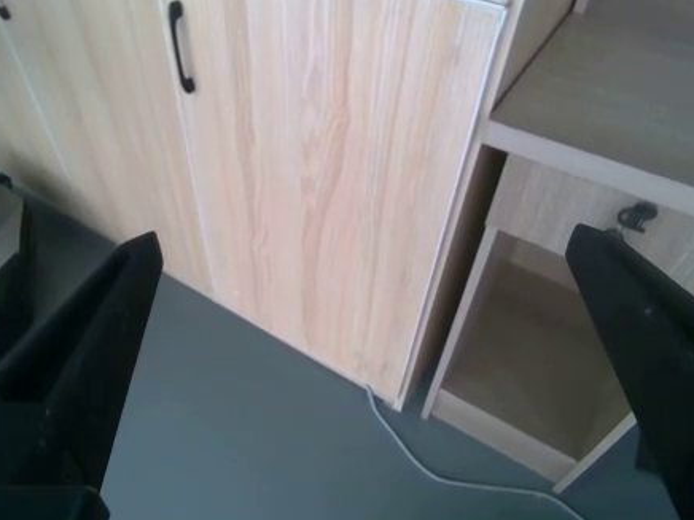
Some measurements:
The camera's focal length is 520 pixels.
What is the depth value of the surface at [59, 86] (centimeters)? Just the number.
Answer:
84.1
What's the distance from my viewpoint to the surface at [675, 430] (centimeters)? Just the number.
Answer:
9.4
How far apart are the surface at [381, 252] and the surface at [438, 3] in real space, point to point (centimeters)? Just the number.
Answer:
32.5
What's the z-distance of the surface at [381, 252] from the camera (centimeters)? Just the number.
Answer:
71.9
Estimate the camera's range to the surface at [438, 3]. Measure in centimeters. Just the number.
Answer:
48.8
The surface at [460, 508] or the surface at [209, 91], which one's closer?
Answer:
surface at [209, 91]
